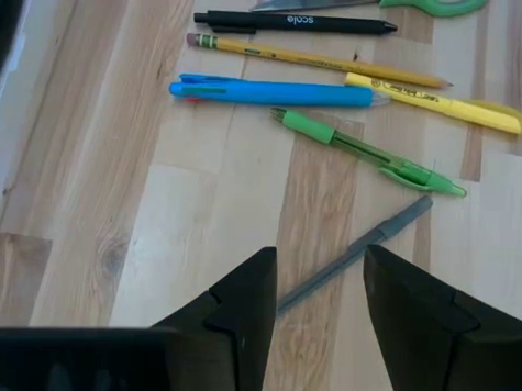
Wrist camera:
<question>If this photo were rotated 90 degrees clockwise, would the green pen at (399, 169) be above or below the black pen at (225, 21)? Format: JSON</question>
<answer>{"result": "below"}</answer>
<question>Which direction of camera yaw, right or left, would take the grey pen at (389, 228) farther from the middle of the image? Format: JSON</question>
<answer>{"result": "left"}</answer>
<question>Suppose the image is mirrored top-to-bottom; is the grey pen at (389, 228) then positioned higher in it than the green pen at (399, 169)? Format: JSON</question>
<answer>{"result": "yes"}</answer>
